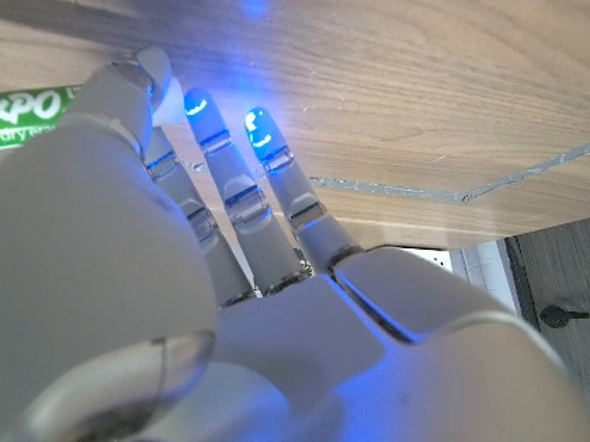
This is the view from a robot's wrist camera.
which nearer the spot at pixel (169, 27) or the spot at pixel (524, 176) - The spot at pixel (169, 27)
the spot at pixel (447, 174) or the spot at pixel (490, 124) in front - The spot at pixel (490, 124)
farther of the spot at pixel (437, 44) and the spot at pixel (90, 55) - The spot at pixel (437, 44)
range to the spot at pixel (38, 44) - 13.4 cm
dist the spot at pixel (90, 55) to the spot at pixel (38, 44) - 2.4 cm
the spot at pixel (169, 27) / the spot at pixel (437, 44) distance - 13.3 cm
